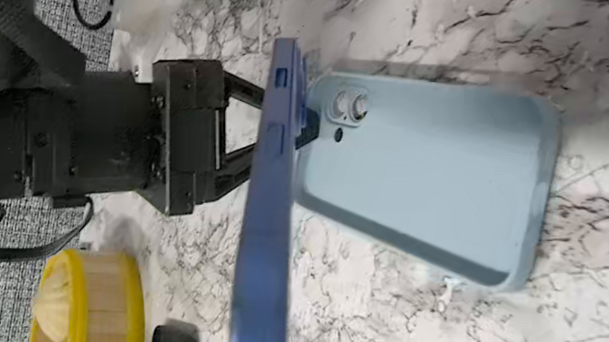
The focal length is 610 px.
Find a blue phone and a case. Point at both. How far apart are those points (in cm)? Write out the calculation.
Blue phone: pixel (265, 263), depth ≈ 8.4 cm
Case: pixel (434, 177), depth ≈ 27.8 cm
Offset in the image plane ≈ 7.9 cm
Depth offset = 27.8 - 8.4 = 19.4 cm
Total distance = sqrt(offset in the image plane^2 + depth offset^2) = sqrt(7.9^2 + 19.4^2) = 20.9 cm
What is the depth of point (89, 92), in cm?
28.4
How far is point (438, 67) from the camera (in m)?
0.287
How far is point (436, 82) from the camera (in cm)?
28.7
